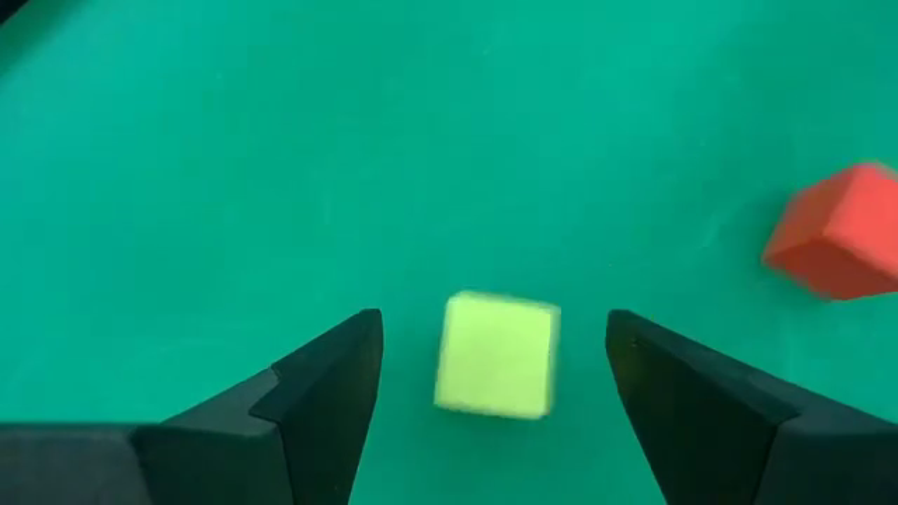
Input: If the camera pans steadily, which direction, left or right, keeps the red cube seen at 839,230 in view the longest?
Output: right
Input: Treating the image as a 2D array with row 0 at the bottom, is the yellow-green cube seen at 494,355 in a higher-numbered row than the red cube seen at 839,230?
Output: no
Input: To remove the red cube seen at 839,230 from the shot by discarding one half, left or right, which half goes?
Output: right
